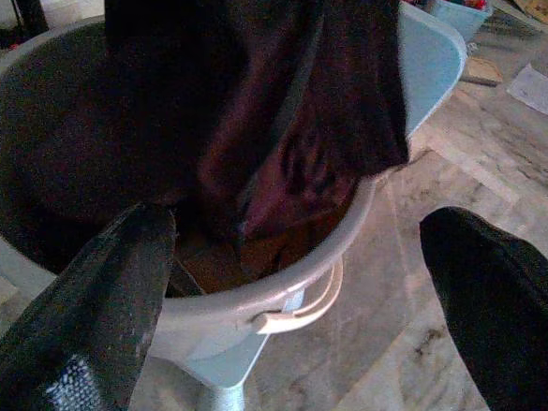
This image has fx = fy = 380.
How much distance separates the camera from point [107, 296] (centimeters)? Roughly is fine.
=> About 7 centimeters.
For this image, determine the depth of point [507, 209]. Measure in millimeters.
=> 1114 millimeters, roughly.
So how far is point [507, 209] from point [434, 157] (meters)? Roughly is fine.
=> Straight line: 0.25 meters.
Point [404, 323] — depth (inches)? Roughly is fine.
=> Looks like 34 inches.
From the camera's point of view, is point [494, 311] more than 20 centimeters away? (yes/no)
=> No.
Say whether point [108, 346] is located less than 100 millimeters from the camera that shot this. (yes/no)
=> Yes.
